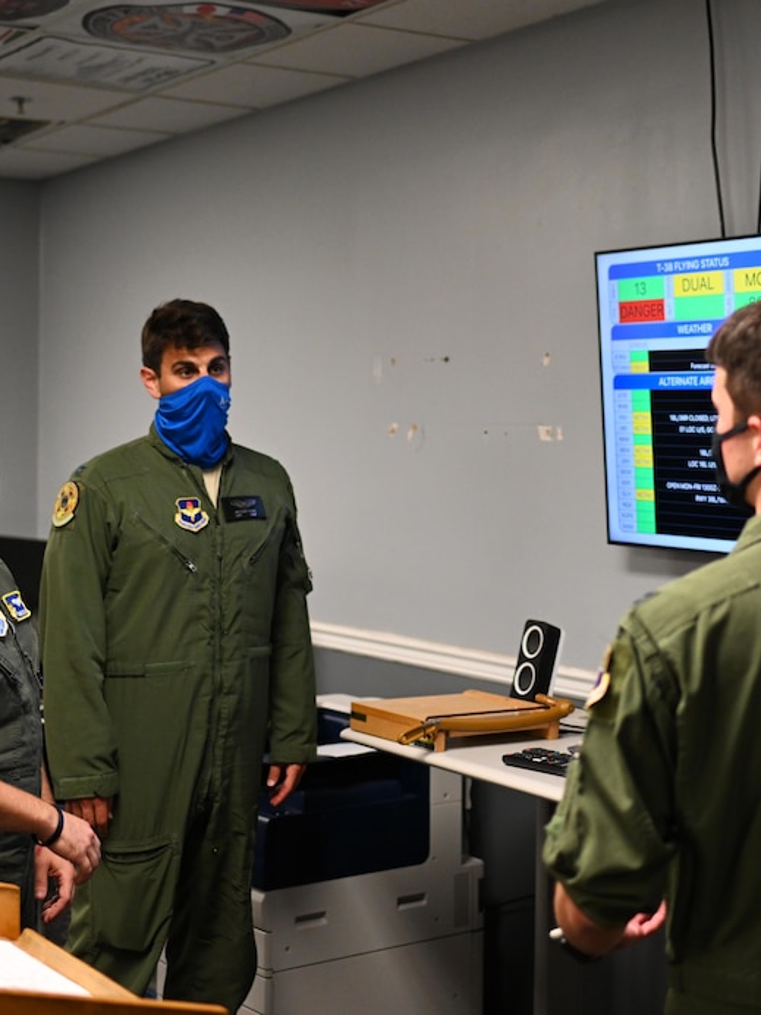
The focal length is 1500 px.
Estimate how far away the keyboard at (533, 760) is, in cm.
294.9
